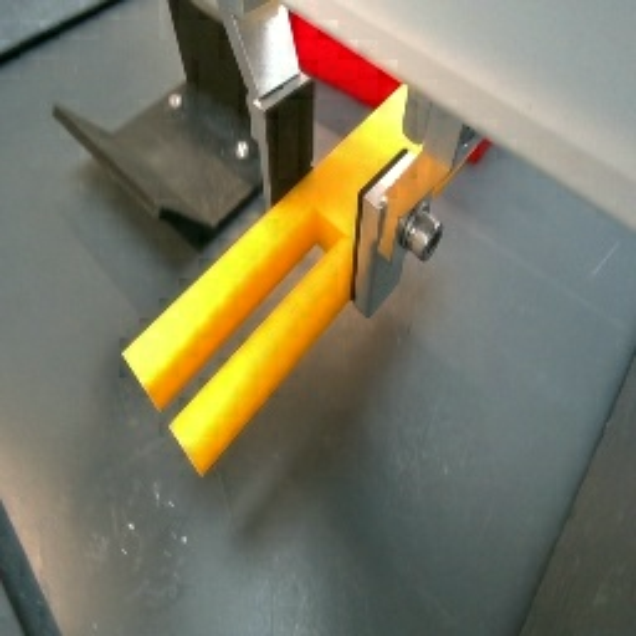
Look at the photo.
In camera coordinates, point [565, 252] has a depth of 0.22 m.
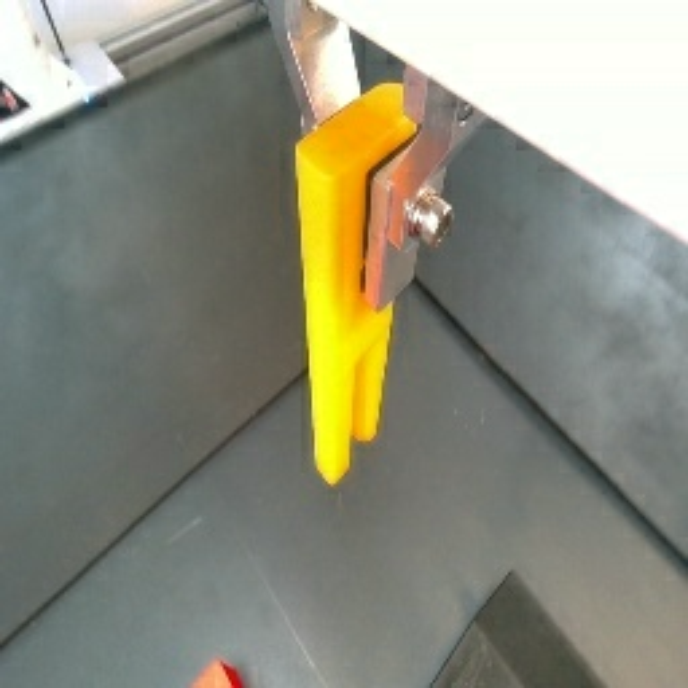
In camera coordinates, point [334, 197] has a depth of 0.12 m.
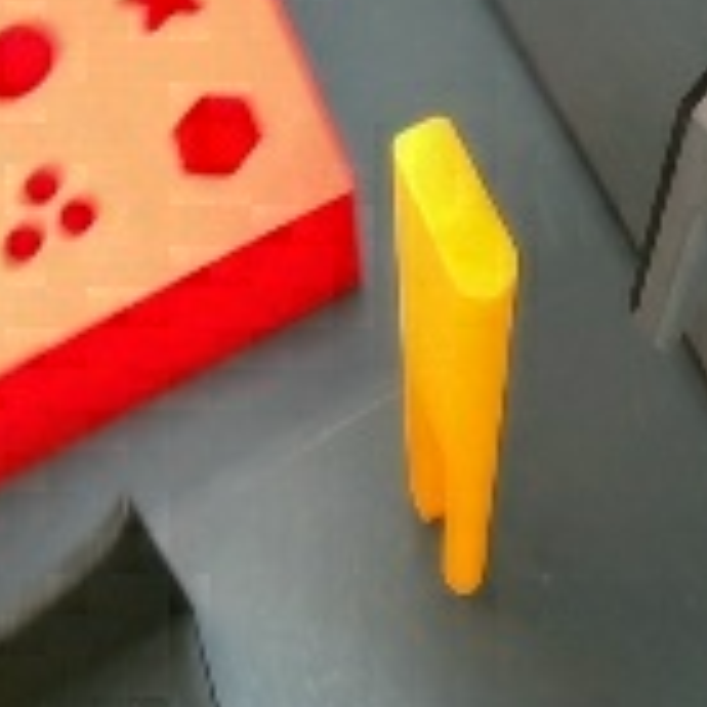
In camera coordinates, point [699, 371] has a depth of 0.32 m.
